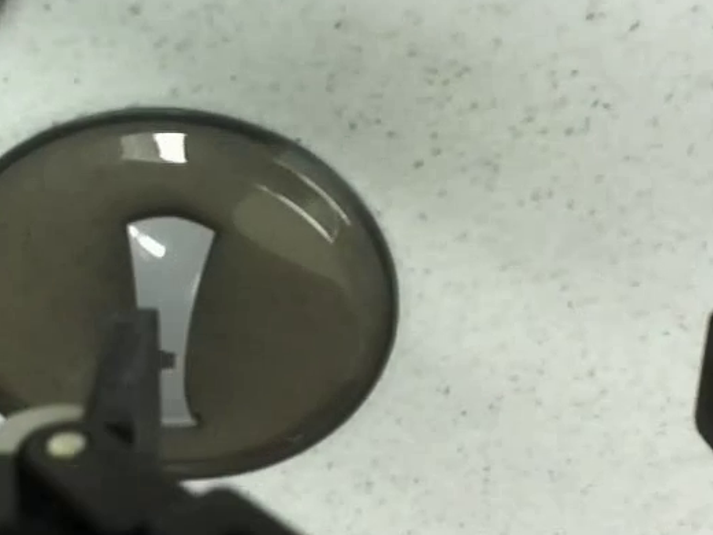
**Question:** How far into the scene is the light grey handle seen at 169,262, counting from the camera? A rough figure will do. Don't use digits.
**Answer:** Twenty-three centimetres.

**Question:** Can you tell how far pixel 128,118 is from the camera? A rough figure will do. Don't use digits.
**Answer:** Twenty-two centimetres.

**Question:** Estimate the true distance between the light grey handle seen at 169,262 and pixel 591,254. A rough figure will do. Don't use digits.
**Answer:** Ten centimetres.

**Question:** Please tell me the depth of pixel 693,452 as seen from the camera. A rough figure will do. Don't use digits.
**Answer:** Twenty-nine centimetres.

